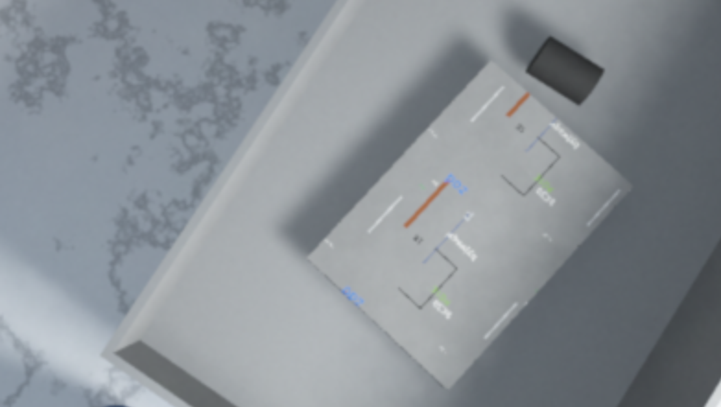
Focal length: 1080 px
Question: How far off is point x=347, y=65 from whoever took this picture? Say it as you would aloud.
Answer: forty inches

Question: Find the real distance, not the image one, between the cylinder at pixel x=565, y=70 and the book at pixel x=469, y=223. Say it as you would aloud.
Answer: six inches

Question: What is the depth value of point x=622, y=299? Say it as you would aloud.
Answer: forty inches

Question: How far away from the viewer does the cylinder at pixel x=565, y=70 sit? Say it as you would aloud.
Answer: thirty-nine inches

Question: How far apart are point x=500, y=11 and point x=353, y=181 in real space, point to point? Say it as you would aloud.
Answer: eight inches

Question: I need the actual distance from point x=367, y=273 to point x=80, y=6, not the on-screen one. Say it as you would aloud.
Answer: fourteen inches

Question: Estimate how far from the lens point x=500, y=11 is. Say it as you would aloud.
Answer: forty inches

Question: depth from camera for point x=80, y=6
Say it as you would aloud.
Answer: thirty-nine inches

